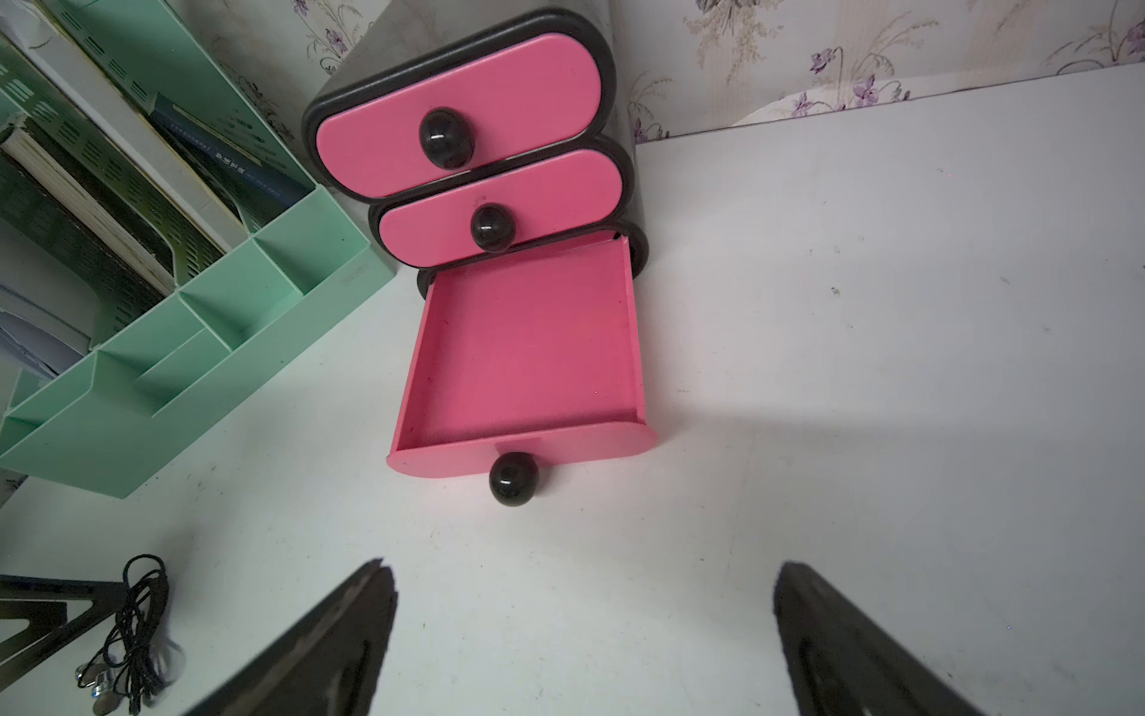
Q: To bring the pink drawer at pixel column 566, row 192 to the green file organizer at pixel column 180, row 344, is the motion to the right or to the left in the image? Answer in JSON.
A: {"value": "left"}
Q: Depth from the camera, the green file organizer at pixel column 180, row 344 as reference: is the pink drawer at pixel column 566, row 192 farther or closer? Answer in JSON.
A: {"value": "closer"}
Q: Going by the picture alone, is the green file organizer at pixel column 180, row 344 up or down from the knob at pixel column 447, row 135? One word. Answer in JSON.
A: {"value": "down"}
Q: Which way, left or right, should the green file organizer at pixel column 180, row 344 be dragged across the image to reach the knob? Answer in JSON.
A: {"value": "right"}
Q: Would the robot find the knob too wide for its fingers, which open to 0.07m? Answer in JSON.
A: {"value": false}
Q: As the frame is displayed, does the green file organizer at pixel column 180, row 344 sit down or up from the pink drawer at pixel column 566, row 192? Answer in JSON.
A: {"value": "down"}
Q: If the green file organizer at pixel column 180, row 344 is the reference, is the knob closer to the camera or farther away? Answer in JSON.
A: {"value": "closer"}
